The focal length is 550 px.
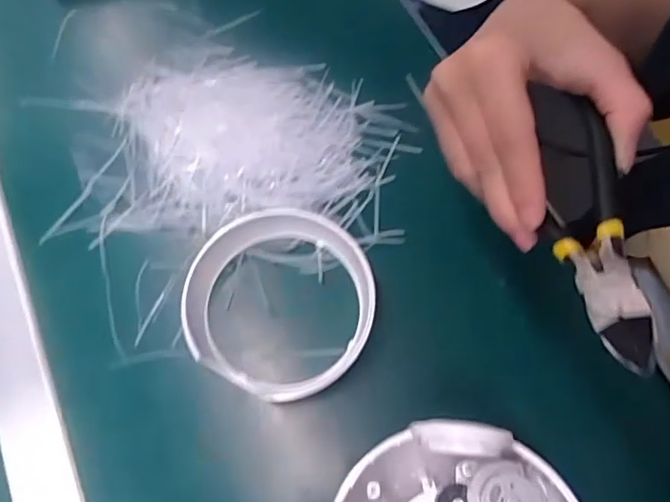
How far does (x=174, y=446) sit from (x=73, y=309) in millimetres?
115

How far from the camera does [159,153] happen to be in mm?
409

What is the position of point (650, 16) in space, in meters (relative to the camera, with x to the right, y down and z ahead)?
(0.181, -0.135, 0.324)

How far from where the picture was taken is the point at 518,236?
25.0 centimetres

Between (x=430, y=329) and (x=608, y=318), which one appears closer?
(x=608, y=318)

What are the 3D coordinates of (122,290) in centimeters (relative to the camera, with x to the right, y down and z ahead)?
(-14.6, 2.7, 37.8)

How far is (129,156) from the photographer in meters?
0.41

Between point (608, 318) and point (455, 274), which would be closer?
point (608, 318)

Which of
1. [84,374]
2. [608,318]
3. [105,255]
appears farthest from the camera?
[105,255]

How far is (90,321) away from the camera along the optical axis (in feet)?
1.20

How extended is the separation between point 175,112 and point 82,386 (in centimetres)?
20.9

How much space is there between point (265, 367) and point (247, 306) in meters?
0.04

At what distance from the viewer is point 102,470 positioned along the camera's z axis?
0.33 metres

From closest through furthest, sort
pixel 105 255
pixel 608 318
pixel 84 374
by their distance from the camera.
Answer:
pixel 608 318 < pixel 84 374 < pixel 105 255

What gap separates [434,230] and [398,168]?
5.2cm

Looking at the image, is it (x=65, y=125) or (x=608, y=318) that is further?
(x=65, y=125)

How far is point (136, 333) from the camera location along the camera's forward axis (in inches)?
14.36

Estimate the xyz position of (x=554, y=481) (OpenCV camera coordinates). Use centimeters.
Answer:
(9.9, 10.4, 25.3)

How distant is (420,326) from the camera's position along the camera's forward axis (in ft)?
1.29

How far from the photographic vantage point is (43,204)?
402 mm

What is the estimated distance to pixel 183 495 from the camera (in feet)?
1.10

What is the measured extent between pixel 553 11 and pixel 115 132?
0.31 meters

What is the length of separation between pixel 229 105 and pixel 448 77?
0.22 meters
